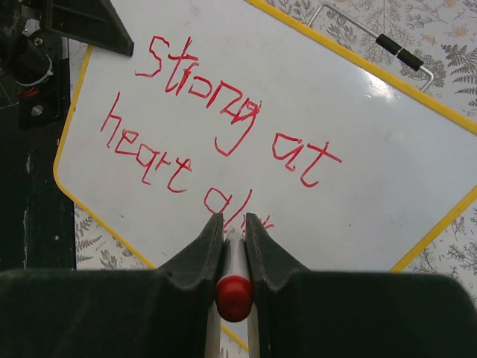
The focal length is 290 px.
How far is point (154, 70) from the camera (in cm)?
26.8
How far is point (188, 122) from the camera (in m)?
0.267
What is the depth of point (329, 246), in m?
0.242
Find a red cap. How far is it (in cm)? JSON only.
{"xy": [234, 290], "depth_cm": 7.8}
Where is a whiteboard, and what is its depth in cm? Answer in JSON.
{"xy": [280, 130], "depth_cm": 23.8}
